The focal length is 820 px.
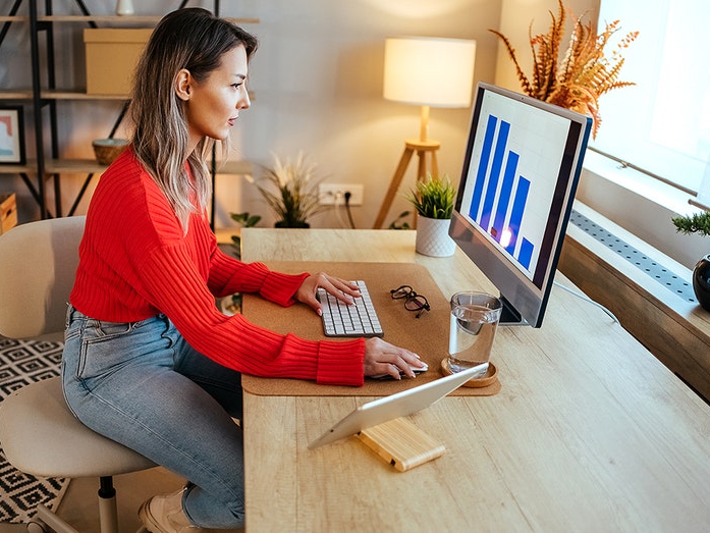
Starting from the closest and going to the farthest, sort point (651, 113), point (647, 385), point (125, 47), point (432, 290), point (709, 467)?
point (709, 467), point (647, 385), point (432, 290), point (651, 113), point (125, 47)

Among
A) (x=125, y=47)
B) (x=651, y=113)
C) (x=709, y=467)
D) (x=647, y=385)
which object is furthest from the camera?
(x=125, y=47)

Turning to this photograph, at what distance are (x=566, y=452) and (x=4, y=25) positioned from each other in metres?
2.98

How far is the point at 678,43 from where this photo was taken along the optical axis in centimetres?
235

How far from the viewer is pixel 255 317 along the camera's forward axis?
5.12ft

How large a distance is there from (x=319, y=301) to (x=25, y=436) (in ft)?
2.02

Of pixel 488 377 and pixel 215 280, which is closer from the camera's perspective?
pixel 488 377

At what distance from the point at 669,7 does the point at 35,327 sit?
76.4 inches

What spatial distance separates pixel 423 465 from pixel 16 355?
2265 millimetres

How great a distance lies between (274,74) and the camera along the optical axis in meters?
3.43

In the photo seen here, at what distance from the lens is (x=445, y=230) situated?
1976 millimetres

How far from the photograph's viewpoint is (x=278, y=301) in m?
1.64

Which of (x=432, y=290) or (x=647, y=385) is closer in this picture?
(x=647, y=385)

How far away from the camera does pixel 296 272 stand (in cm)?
179

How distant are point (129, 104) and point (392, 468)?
890 mm

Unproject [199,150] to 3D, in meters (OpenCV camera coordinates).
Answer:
(-0.32, -0.24, 1.69)

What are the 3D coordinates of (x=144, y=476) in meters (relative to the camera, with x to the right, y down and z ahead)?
(-0.59, 0.59, 2.26)

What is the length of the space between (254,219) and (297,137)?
41 centimetres

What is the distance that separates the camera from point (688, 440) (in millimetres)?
1198

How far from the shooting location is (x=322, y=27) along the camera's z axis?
3396 millimetres

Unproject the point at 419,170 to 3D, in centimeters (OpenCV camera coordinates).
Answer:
(26, -39, 333)

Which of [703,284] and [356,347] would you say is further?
[703,284]

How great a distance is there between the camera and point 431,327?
1.53 metres
